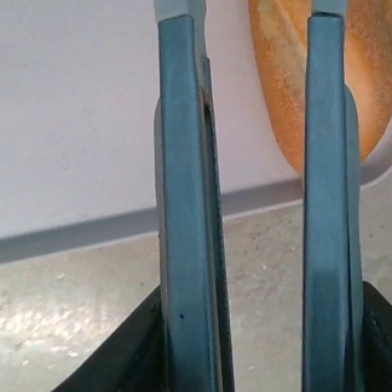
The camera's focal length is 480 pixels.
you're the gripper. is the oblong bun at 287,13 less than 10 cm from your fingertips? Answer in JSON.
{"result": false}
